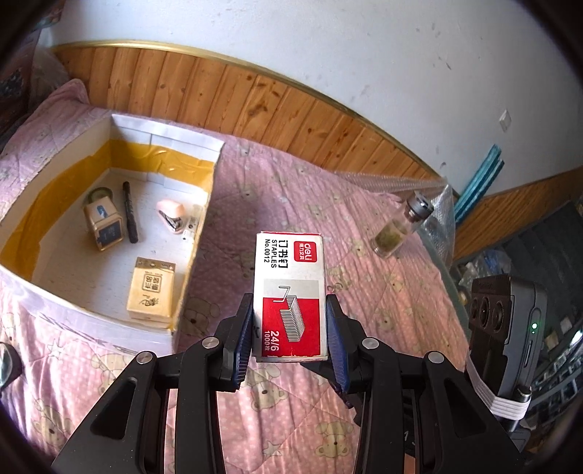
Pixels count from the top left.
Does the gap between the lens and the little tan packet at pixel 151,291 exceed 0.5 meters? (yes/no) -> No.
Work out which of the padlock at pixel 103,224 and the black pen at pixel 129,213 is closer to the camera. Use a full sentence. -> Between the padlock at pixel 103,224 and the black pen at pixel 129,213, the one closer to the camera is the padlock.
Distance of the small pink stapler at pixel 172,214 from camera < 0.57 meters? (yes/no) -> Yes.
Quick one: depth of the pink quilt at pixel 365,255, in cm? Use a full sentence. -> The pink quilt at pixel 365,255 lies at roughly 51.1 centimeters from the camera.
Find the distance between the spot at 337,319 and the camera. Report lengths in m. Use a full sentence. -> The distance between the lens and the spot at 337,319 is 0.094 meters.
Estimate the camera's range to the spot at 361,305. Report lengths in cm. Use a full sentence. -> The spot at 361,305 appears at a camera distance of 39.9 centimeters.
